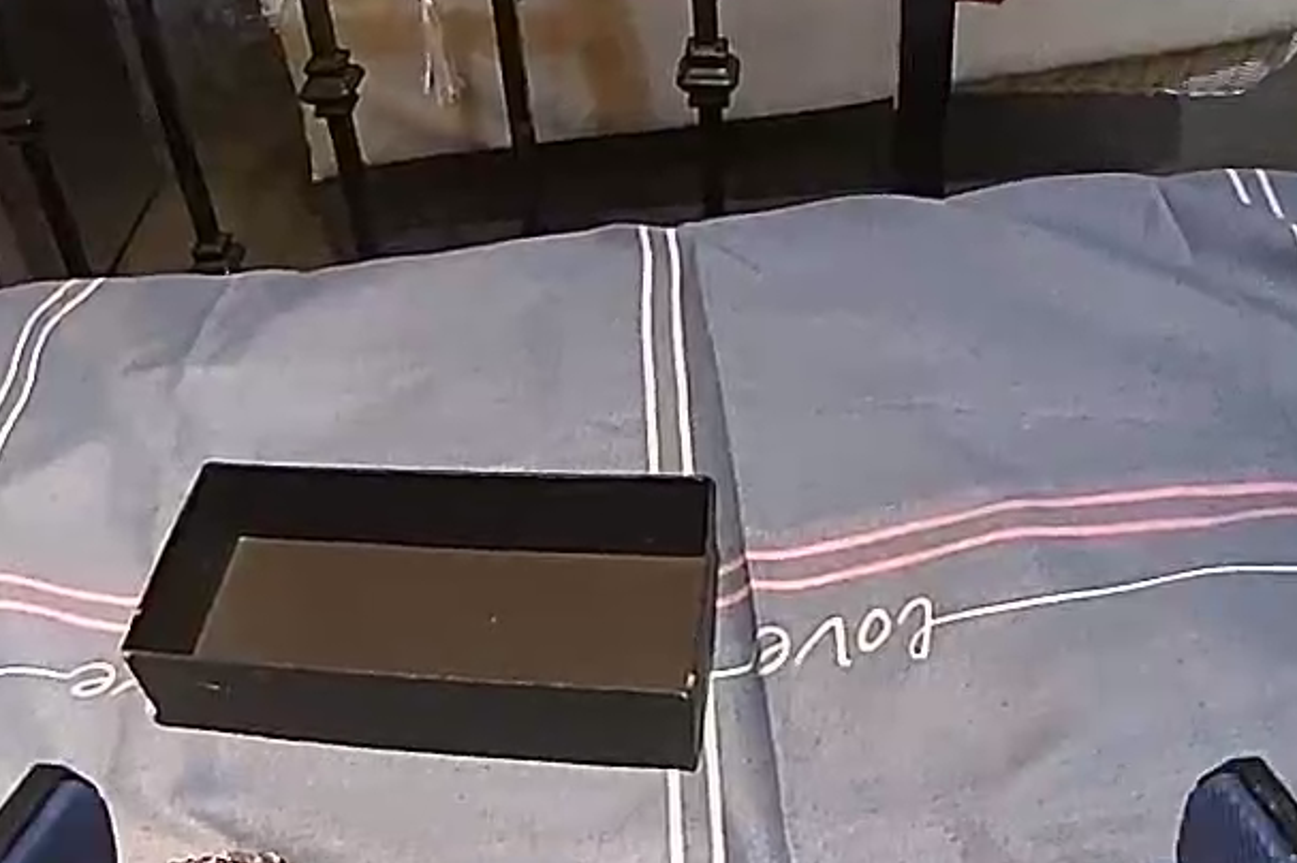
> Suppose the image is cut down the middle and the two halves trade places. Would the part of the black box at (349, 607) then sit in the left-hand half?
no
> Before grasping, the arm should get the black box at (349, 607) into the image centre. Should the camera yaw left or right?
left
